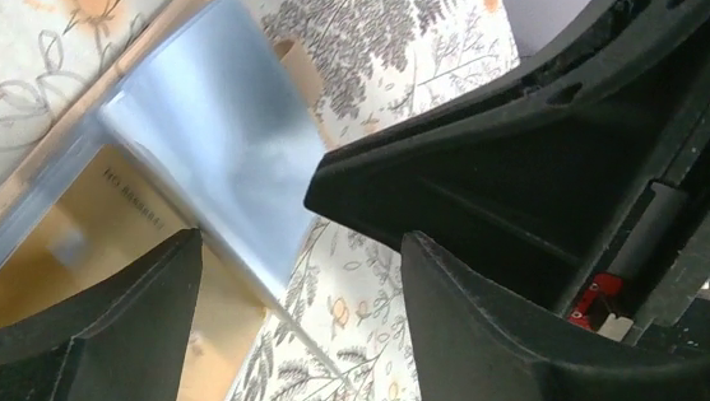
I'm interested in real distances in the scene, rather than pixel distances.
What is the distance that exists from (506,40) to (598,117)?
351mm

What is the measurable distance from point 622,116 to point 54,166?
0.14 m

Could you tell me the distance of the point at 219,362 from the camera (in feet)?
0.61

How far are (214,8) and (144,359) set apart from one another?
13.1 centimetres

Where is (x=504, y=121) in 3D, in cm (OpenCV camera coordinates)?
(3.8, -2.1, 14.4)

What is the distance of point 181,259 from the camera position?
4.75 inches

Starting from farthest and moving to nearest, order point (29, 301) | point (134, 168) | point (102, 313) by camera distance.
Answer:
point (134, 168) → point (29, 301) → point (102, 313)

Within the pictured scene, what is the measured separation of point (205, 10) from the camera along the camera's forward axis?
181 millimetres

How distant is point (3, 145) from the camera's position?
129 mm

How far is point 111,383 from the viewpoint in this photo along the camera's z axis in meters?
0.08

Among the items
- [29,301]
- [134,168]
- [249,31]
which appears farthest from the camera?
[249,31]

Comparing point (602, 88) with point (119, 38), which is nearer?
point (602, 88)

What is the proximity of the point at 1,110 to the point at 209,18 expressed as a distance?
3.00 inches

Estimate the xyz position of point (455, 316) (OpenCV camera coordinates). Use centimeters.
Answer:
(1.7, 2.0, 9.6)

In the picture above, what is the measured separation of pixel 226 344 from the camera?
18.8 cm

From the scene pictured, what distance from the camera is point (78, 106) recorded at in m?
0.15

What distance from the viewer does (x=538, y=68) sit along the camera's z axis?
6.72 inches

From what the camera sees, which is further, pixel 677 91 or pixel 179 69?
pixel 179 69

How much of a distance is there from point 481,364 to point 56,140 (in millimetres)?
122

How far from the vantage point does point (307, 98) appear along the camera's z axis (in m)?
0.23

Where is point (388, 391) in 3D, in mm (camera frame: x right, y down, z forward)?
(16, 97, 287)

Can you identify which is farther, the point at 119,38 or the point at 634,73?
the point at 119,38

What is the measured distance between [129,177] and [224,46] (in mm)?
61
